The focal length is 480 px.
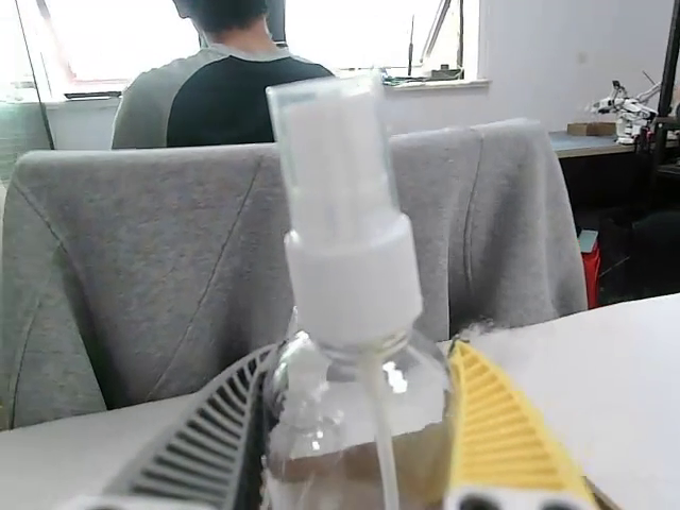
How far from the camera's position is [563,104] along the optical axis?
2533 mm

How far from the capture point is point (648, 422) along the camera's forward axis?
1.076 feet

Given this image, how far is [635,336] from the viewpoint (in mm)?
436

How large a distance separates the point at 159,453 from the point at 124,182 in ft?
1.06

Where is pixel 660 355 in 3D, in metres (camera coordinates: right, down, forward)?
(0.268, 0.083, 0.403)

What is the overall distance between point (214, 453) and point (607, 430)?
324 mm

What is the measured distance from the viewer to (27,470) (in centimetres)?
33.5

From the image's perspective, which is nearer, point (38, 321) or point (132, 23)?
point (38, 321)

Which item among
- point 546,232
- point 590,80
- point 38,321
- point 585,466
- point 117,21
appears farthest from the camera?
point 590,80

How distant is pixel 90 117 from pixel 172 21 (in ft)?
1.73

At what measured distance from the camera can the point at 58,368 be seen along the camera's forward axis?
0.39 meters

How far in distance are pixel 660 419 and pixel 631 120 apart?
1821 mm

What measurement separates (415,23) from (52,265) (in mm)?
2351

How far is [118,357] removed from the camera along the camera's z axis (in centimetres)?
40.6

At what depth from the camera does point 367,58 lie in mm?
2360

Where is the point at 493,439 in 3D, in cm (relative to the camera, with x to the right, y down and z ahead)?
(2.8, 3.4, 8.9)

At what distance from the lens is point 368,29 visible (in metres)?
2.31

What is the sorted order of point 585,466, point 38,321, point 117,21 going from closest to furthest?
point 585,466 < point 38,321 < point 117,21

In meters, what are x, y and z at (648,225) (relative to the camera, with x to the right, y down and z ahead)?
(0.974, -0.097, 1.526)

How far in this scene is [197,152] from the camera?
373mm

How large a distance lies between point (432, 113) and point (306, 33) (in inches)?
28.83

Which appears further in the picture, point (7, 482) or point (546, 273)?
point (546, 273)

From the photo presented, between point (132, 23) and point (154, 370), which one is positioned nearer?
point (154, 370)
